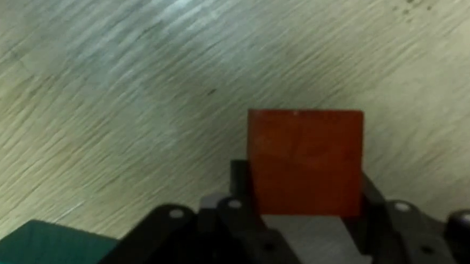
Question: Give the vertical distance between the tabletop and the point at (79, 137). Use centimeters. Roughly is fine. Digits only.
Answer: 0

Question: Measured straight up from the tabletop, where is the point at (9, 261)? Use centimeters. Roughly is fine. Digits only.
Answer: 5

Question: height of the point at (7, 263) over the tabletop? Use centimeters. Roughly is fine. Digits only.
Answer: 5

